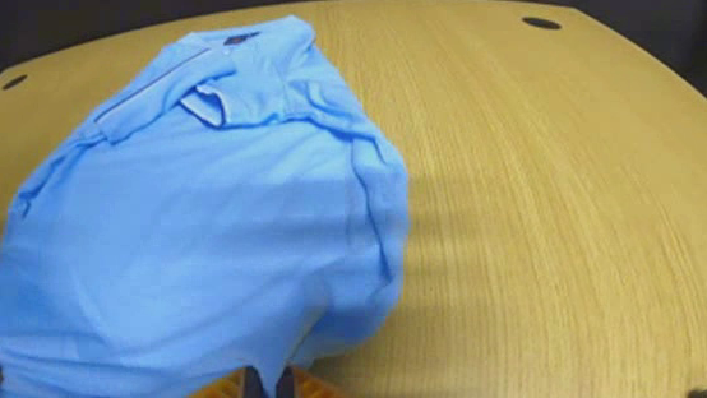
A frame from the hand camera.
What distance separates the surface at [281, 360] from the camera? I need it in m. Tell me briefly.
Estimated at 0.170 m.

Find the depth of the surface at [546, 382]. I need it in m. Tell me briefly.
I'd say 0.168 m.

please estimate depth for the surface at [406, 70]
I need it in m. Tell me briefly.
It's 0.390 m away.

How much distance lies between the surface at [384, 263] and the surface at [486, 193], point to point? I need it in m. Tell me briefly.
Straight line: 0.099 m.

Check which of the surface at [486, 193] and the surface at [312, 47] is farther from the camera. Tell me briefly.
The surface at [312, 47], it's more distant.

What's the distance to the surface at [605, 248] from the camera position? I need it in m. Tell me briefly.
Depth: 0.227 m.

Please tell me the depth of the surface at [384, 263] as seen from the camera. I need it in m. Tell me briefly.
Maybe 0.217 m.

